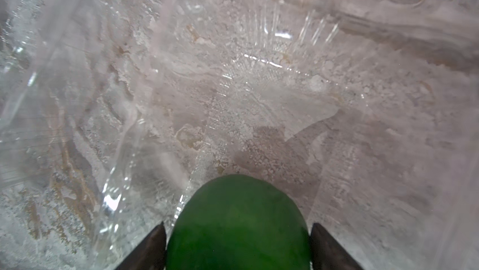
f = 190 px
What is the fingertip distance to the green fruit @ (239, 249)?
A: 5.8 centimetres
B: 3.5 centimetres
C: 2.1 centimetres
C
